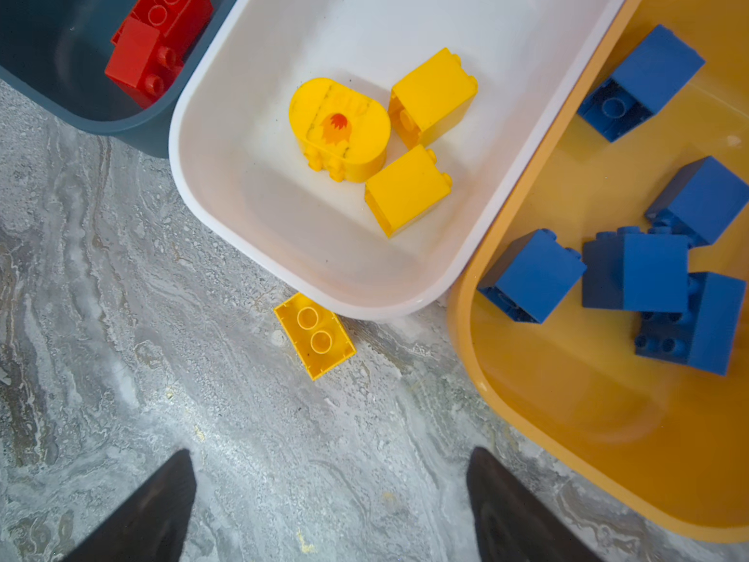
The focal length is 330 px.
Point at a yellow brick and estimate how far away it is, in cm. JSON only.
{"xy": [314, 328], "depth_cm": 19.9}
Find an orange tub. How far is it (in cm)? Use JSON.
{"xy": [677, 436], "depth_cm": 18.1}
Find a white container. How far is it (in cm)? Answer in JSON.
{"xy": [294, 220], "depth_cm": 22.3}
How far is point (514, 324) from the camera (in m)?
0.206
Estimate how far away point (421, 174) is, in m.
0.186
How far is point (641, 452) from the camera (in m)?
0.185
